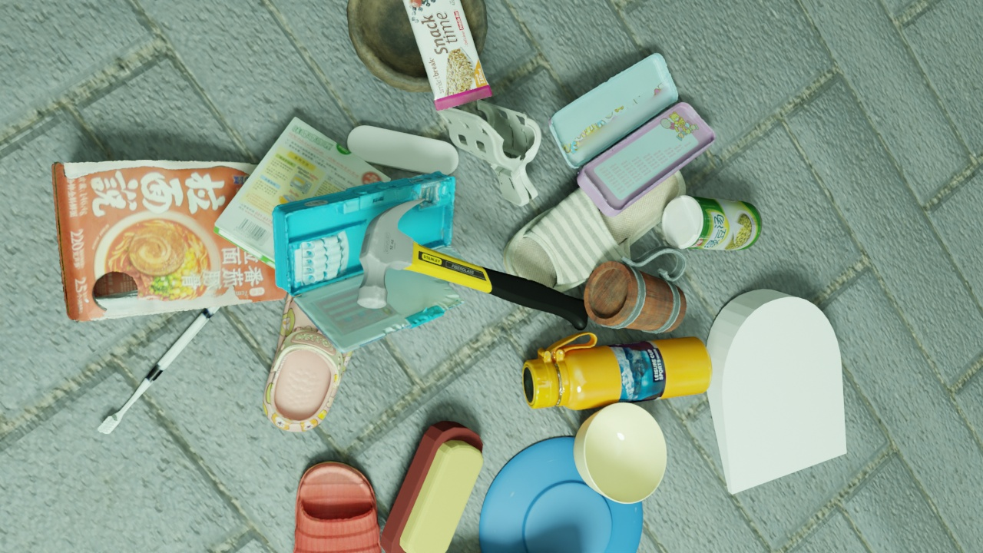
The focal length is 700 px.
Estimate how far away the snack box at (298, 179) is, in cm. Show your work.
Opposite edges: (340, 145), (255, 257)
Physical span parallel to the image plane: about 15.9 cm
Span in the image = sqrt((340 - 255)^2 + (257 - 145)^2) = 141 px
Distance = focal length * physical span / span in the image = 700 * 15.9 / 141 = 78.9 cm
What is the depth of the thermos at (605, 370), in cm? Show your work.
Opposite edges: (521, 378), (709, 354)
Physical span parallel to the image plane: about 24.0 cm
Span in the image = sqrt((709 - 521)^2 + (378 - 354)^2) = 190 px
Distance = focal length * physical span / span in the image = 700 * 24.0 / 190 = 88.4 cm
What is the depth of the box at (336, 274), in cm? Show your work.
Opposite edges: (274, 243), (451, 243)
Physical span parallel to the image plane: about 19.4 cm
Span in the image = 451 - 274 = 177 px
Distance = focal length * physical span / span in the image = 700 * 19.4 / 177 = 76.7 cm
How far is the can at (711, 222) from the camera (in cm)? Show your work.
Opposite edges: (661, 221), (761, 225)
Physical span parallel to the image plane: about 13.0 cm
Span in the image = sqrt((761 - 661)^2 + (225 - 221)^2) = 100 px
Distance = focal length * physical span / span in the image = 700 * 13.0 / 100 = 91.0 cm
